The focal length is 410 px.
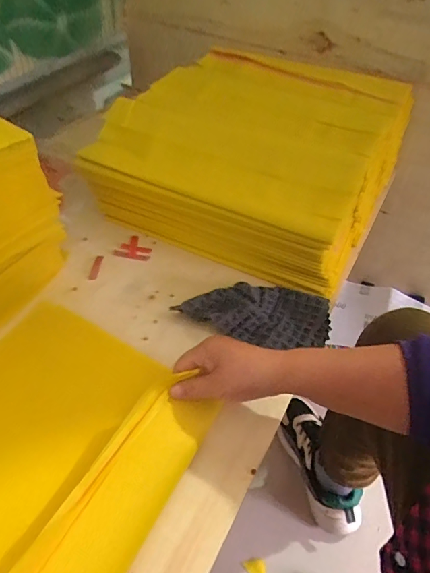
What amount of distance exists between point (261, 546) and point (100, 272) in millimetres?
555

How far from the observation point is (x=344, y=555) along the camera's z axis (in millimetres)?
713

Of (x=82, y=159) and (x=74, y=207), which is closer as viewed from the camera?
(x=82, y=159)

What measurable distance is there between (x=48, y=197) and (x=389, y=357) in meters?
0.420

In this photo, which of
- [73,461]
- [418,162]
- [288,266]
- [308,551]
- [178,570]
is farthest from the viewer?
[418,162]

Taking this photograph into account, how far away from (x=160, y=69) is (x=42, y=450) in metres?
0.899

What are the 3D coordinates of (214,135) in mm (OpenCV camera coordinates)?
(0, -199, 539)

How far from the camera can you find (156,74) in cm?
99.3

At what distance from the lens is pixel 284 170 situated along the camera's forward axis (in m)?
0.499

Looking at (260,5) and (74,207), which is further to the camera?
(260,5)

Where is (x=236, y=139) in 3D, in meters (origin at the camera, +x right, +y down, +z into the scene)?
(0.028, -0.195, 0.539)

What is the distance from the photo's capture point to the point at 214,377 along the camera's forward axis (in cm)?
38.5

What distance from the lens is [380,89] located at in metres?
0.671

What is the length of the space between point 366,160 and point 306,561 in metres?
0.664

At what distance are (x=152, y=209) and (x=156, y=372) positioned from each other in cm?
23.7

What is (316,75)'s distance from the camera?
719 millimetres

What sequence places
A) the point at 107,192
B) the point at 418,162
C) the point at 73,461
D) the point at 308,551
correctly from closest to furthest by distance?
1. the point at 73,461
2. the point at 107,192
3. the point at 308,551
4. the point at 418,162

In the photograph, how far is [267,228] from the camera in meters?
0.484

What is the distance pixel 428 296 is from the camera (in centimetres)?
93.6

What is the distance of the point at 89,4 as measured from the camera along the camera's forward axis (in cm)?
81.1

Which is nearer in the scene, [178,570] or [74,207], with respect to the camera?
[178,570]

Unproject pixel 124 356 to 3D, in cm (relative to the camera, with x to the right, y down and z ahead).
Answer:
(-10.3, 8.0, 46.2)

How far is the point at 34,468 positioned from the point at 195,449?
0.501ft
